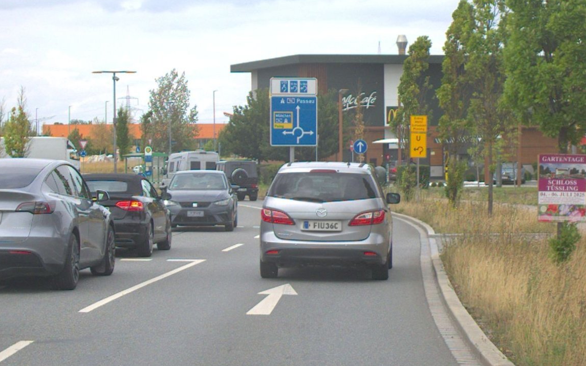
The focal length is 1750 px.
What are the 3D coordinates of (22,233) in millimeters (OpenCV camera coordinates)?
(-3166, 595, 20472)

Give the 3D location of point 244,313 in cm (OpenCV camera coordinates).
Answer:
(-50, 136, 1838)

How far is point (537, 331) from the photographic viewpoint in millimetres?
14500

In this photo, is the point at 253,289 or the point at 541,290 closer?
the point at 541,290

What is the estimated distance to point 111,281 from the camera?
2310 cm

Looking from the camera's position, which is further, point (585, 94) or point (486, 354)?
point (585, 94)

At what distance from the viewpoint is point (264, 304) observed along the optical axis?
19357 millimetres

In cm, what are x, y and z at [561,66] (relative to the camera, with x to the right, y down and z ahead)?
(349, -151, 2294)

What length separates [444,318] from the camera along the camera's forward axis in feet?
58.6

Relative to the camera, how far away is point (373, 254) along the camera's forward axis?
73.9 feet

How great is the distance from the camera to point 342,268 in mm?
23378

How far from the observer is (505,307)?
17.0 metres

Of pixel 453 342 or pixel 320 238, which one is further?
pixel 320 238

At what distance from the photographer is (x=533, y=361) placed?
42.8ft

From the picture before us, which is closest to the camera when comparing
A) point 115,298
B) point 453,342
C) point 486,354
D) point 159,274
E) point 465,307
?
point 486,354

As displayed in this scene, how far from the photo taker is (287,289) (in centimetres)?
2160

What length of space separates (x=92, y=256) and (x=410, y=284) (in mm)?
4423

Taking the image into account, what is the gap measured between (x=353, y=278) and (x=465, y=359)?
10402 millimetres

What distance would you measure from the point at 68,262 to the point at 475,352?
7453 mm

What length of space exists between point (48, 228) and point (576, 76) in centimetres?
666

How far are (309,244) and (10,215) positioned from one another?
4142 millimetres

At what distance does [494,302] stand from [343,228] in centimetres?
537

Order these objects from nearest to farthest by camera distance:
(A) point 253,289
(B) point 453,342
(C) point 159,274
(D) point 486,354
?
(D) point 486,354, (B) point 453,342, (A) point 253,289, (C) point 159,274
